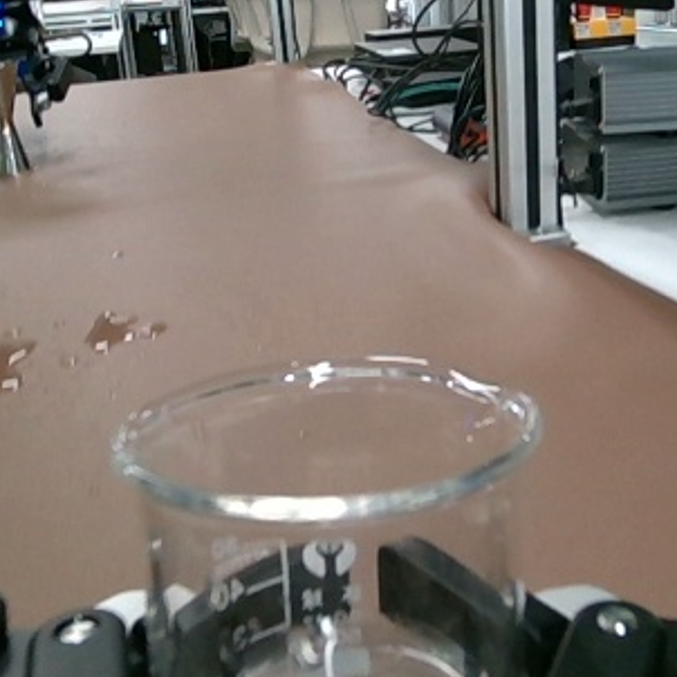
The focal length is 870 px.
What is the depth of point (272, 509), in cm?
10.6
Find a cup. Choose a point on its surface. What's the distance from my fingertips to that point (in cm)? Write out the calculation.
Where the fingertips would meet: pixel (371, 534), depth ≈ 16.4 cm
Cup: pixel (337, 597), depth ≈ 11.0 cm
Ahead = object depth - fingertip depth = 11.0 - 16.4 = -5.4 cm
Right of the fingertips ≈ -0.1 cm
Down from the fingertips ≈ -1.2 cm
Distance = sqrt(ahead^2 + right^2 + down^2) = sqrt((-5.4)^2 + (-0.1)^2 + (-1.2)^2) = 5.5 cm
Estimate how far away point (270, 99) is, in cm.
130.9
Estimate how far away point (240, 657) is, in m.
0.104
